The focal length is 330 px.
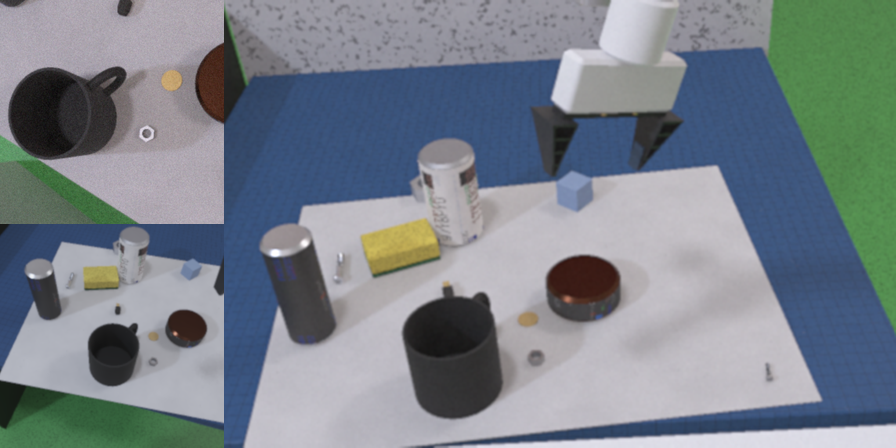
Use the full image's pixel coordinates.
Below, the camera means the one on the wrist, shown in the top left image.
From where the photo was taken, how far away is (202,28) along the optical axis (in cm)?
37.2

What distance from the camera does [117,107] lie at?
396 mm

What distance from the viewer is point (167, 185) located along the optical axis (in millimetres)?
371

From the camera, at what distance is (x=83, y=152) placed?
354mm

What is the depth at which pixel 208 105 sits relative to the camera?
1.083 feet

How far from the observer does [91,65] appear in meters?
0.410

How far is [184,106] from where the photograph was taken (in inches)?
14.64
